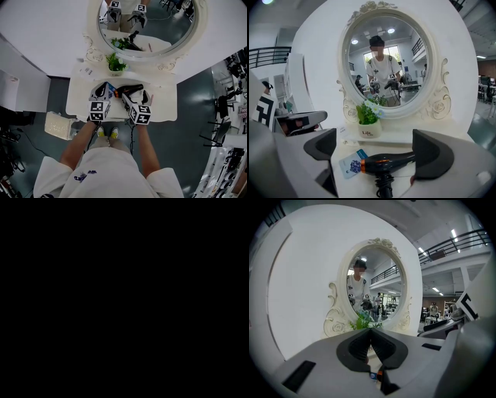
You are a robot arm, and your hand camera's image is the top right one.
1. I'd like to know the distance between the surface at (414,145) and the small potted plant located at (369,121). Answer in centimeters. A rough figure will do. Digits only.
25
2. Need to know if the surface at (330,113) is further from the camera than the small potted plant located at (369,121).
Yes
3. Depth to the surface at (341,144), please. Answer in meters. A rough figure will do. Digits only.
0.38
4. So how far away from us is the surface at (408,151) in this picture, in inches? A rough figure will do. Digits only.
10
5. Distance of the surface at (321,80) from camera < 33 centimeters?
No
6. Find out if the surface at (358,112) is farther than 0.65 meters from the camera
No
